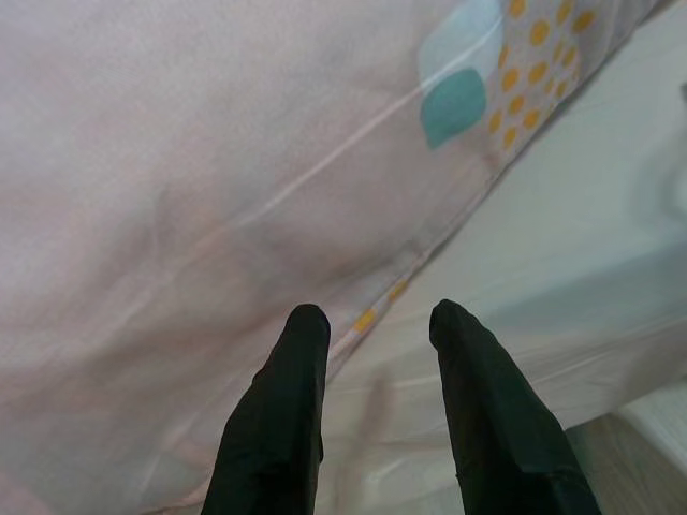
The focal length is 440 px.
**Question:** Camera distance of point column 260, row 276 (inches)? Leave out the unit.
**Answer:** 4.8

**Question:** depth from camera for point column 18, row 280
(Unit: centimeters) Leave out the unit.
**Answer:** 9.0

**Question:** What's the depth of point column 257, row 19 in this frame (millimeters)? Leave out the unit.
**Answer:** 95

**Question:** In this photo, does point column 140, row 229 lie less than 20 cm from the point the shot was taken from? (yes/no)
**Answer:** Yes

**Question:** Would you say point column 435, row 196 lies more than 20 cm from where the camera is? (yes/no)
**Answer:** No

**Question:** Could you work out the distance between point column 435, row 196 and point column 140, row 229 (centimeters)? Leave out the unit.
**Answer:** 8.7

